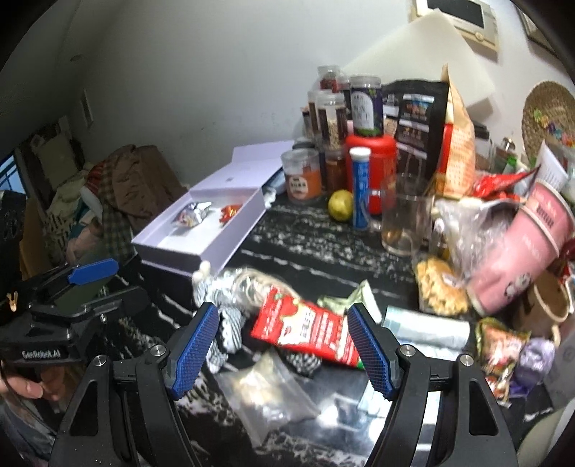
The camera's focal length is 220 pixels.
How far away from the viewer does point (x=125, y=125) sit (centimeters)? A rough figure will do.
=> Estimated at 99 cm.
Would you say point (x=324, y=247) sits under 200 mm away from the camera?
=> no
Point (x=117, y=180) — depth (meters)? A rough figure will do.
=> Approximately 0.72 m.
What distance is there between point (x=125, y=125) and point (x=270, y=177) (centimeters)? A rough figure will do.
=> They're about 126 cm apart.
